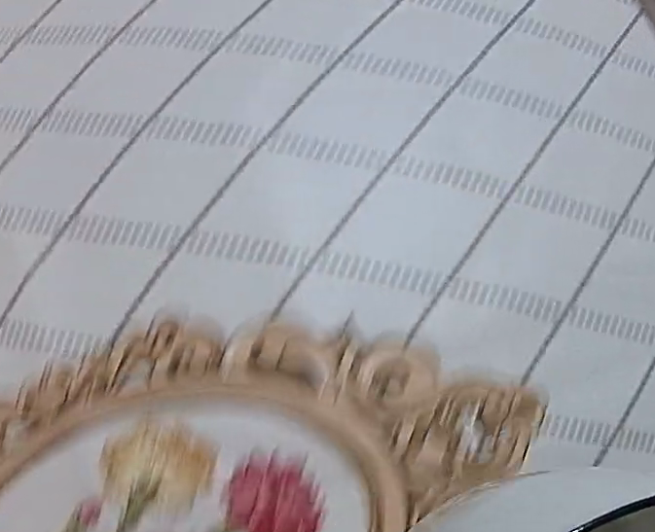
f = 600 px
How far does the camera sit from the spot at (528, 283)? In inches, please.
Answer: About 10.8 in from the camera.
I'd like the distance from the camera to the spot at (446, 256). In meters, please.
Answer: Depth: 0.275 m.
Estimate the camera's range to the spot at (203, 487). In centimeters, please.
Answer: I'd estimate 24.7 cm.
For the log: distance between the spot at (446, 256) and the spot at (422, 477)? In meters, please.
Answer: My estimate is 0.102 m.
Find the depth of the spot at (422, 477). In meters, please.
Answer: Estimated at 0.251 m.
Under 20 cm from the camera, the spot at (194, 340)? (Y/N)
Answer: N
